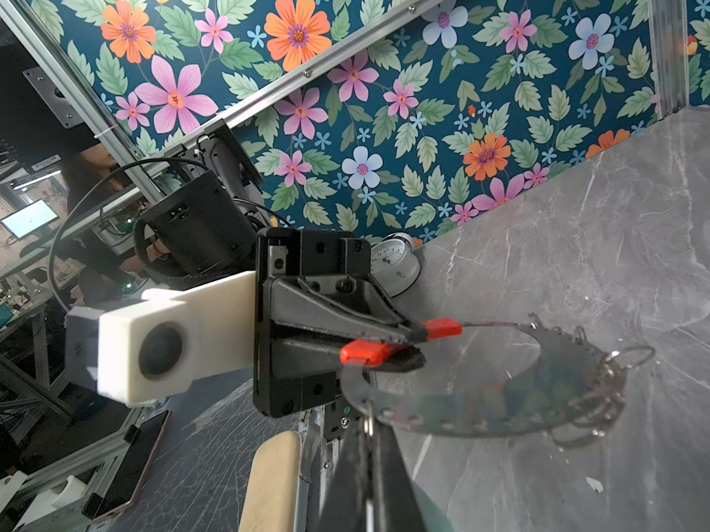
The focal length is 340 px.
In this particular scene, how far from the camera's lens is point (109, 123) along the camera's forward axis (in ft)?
2.11

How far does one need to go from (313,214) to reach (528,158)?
0.49 metres

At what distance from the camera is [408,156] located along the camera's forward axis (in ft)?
2.37

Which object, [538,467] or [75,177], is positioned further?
[75,177]

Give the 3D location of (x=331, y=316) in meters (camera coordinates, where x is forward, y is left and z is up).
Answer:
(0.163, 0.010, -0.022)

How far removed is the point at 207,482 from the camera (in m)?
0.53

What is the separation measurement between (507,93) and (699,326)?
1.671 feet

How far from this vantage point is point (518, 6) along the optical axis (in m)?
0.60

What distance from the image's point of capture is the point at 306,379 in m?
0.20

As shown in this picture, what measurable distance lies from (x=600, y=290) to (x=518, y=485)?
0.828ft

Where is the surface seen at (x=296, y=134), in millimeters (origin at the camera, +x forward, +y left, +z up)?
(688, 116, 253)

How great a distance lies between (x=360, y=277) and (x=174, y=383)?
10.7cm

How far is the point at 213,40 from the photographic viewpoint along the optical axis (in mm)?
604

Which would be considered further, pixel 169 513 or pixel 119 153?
pixel 119 153

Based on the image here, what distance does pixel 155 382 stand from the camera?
145mm

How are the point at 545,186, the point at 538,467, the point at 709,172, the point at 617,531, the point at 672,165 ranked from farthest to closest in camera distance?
the point at 545,186
the point at 672,165
the point at 709,172
the point at 538,467
the point at 617,531

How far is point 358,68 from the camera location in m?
0.64

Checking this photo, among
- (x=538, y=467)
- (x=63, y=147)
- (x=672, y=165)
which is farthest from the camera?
(x=63, y=147)

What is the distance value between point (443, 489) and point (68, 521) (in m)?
0.63

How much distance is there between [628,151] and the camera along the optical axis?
2.011 feet

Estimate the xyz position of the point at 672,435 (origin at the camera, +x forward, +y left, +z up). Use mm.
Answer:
(298, -277, -139)

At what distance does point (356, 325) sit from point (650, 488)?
0.31 meters

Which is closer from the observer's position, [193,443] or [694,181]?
[694,181]
